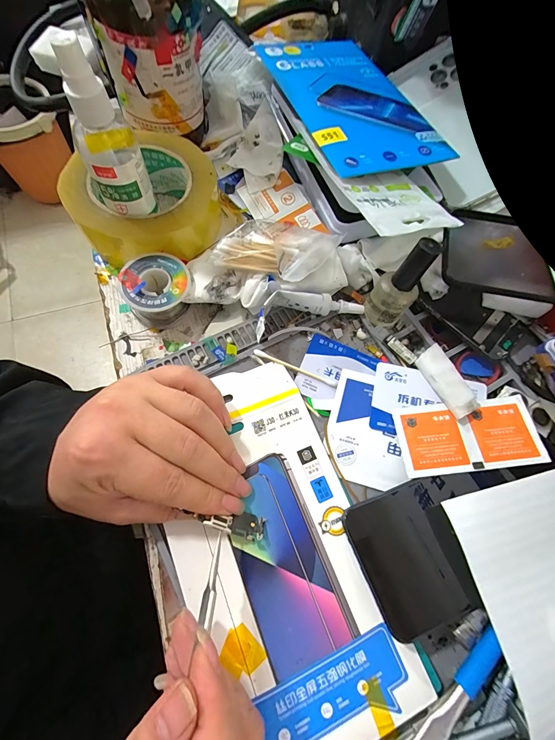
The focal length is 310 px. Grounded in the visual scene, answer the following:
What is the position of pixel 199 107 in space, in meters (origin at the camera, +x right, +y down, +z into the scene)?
(-0.078, -0.261, 0.313)

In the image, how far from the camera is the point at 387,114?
0.949ft

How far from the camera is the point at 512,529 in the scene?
0.19 meters

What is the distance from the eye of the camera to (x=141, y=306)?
0.790 ft

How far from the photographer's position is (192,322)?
0.887 feet

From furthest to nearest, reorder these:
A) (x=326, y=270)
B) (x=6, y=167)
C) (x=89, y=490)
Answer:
(x=6, y=167), (x=326, y=270), (x=89, y=490)

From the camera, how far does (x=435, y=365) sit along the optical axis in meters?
0.24

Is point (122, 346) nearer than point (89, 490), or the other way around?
point (89, 490)

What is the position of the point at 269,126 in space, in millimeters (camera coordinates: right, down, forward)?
(-9, -249, 321)

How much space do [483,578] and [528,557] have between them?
0.109 feet

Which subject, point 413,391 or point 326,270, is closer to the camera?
point 413,391

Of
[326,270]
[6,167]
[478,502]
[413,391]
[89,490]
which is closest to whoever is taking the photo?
[89,490]

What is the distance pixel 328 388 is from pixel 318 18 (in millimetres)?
523

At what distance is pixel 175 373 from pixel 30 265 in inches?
50.06

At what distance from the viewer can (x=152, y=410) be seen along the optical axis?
183 millimetres

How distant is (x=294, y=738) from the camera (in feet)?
0.57

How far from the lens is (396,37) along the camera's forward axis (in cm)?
31.0

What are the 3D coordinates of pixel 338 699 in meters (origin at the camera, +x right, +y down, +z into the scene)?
(0.035, 0.189, 0.181)

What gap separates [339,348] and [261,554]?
0.16 metres

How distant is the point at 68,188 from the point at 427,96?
351 mm

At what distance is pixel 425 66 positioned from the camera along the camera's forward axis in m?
0.32

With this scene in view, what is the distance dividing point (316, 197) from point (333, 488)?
25.2cm
